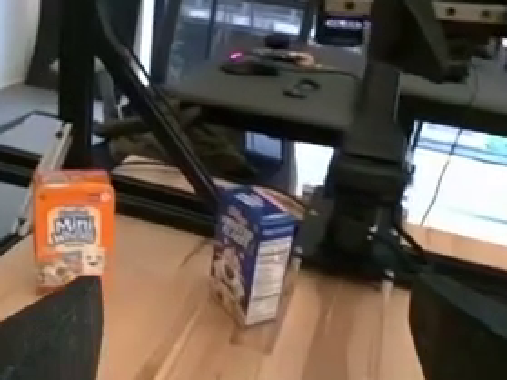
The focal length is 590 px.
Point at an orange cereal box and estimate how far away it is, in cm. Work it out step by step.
Pixel: (73, 224)
Edge pixels: (33, 230), (113, 230)
Span in the image = 113 - 33 = 80 px
Physical span ~ 7.6 cm
Depth = focal length * physical span / span in the image = 590 * 7.6 / 80 = 56.0 cm
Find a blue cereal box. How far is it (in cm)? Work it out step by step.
Pixel: (255, 222)
Edge pixels: (244, 324), (260, 193)
Span in the image = sqrt((260 - 244)**2 + (324 - 193)**2) = 132 px
Physical span ~ 13.2 cm
Depth = focal length * physical span / span in the image = 590 * 13.2 / 132 = 59.0 cm
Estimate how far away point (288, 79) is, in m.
1.23
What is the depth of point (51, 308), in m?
0.09
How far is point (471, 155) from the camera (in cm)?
336.3
